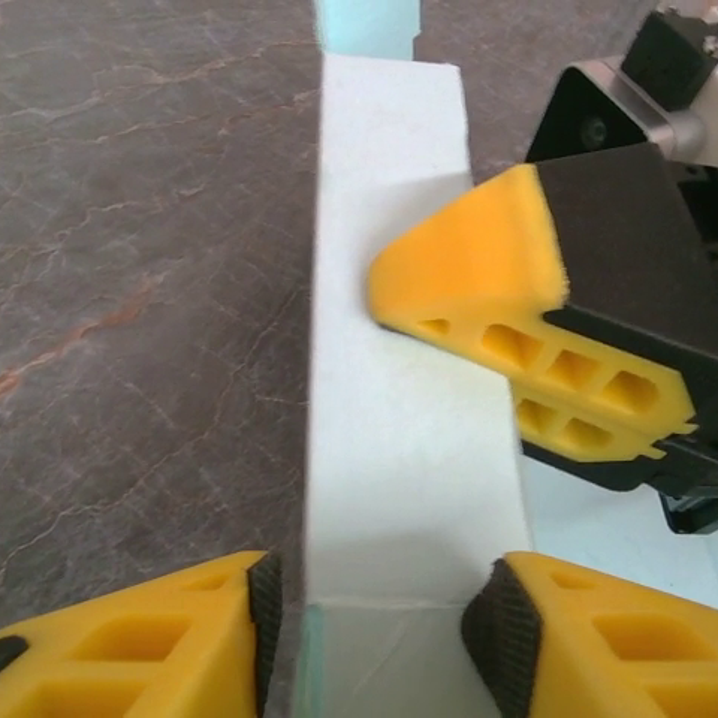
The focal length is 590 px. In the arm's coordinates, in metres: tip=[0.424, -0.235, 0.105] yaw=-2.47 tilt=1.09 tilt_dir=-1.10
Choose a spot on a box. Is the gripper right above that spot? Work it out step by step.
Box: pixel (412, 449)
Going straight down, the gripper lands at: (387, 578)
Gap right in the image ≈ 0.004 m
Gap up in the image ≈ 0.021 m
Image right, in the arm's axes = (cos(yaw), sin(yaw)) = (cos(-2.47), sin(-2.47)) = (-0.783, -0.622)
Image up, in the arm's axes = (-sin(yaw), cos(yaw)) = (0.622, -0.783)
Move = gap right × image right + gap up × image up = 0.004 × (-0.783, -0.622) + 0.021 × (0.622, -0.783) = (0.010, -0.019) m
Goal = tip + move = (0.424, -0.235) + (0.010, -0.019) = (0.434, -0.254) m
Length of the move = √(0.010² + (-0.019)²) = 0.021 m
Lined up (within 0.02 m)? 0.021 ≥ 0.02, so no
